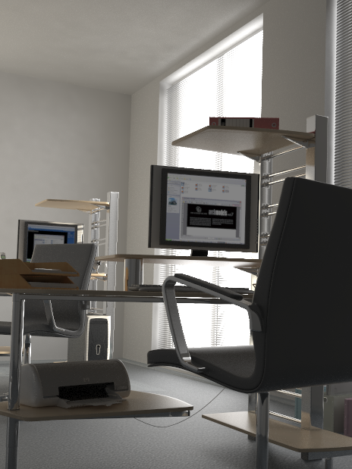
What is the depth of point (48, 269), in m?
2.64
